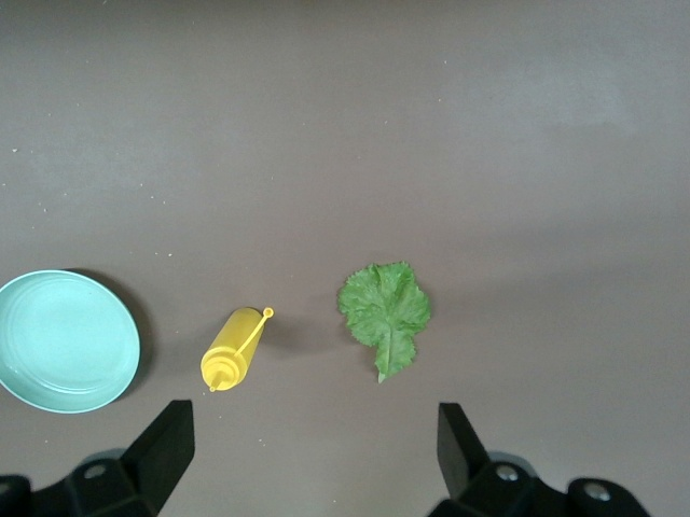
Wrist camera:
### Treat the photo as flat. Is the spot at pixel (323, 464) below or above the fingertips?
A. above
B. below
B

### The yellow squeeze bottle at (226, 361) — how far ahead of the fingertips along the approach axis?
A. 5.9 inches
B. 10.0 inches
B

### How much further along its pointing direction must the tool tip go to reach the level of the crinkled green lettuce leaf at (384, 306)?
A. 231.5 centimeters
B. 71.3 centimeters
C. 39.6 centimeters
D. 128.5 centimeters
C

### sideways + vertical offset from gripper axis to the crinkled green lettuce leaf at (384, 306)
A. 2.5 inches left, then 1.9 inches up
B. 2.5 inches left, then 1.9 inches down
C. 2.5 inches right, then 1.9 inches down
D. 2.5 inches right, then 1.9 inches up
C

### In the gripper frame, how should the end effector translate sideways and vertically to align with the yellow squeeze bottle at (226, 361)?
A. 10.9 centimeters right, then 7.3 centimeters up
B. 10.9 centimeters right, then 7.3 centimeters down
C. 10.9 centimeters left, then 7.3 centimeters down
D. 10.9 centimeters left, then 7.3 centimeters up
C

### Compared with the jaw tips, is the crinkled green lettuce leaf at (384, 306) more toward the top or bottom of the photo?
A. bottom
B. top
B

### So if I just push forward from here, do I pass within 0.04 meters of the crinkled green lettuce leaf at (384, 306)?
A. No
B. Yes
A

